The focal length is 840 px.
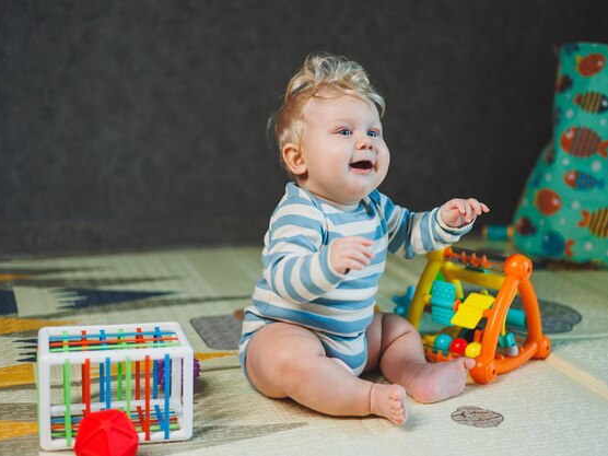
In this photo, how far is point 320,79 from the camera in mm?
1141

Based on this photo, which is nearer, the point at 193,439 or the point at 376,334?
the point at 193,439

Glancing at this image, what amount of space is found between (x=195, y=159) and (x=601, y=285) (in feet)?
3.22

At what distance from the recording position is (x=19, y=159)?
1.93 meters

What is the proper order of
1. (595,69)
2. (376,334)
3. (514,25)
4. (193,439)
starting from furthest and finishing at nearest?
(514,25), (595,69), (376,334), (193,439)

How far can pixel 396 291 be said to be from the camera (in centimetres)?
166

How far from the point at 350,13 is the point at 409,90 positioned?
250 millimetres

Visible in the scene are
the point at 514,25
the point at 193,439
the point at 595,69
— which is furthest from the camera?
the point at 514,25

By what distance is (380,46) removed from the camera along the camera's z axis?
2132 mm

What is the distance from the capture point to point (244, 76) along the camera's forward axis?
2.05 metres

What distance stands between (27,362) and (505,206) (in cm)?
147

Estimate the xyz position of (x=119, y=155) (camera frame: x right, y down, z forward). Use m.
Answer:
(-0.44, -0.17, 2.01)

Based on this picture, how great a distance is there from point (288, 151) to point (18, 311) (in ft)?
2.11

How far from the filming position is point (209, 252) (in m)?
2.01

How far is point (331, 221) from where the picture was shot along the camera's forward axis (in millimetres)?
1125

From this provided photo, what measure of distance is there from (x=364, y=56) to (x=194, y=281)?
2.53 ft

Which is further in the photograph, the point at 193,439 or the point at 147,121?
the point at 147,121

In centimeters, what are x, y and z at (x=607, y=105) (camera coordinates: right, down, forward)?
(68, -27, 187)

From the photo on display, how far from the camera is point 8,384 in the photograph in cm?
115

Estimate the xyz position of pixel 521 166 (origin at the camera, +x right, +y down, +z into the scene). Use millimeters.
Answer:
(596, -168, 2310)

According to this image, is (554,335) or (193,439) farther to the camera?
(554,335)

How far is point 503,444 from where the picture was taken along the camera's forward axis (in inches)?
38.7

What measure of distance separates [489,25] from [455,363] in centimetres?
132
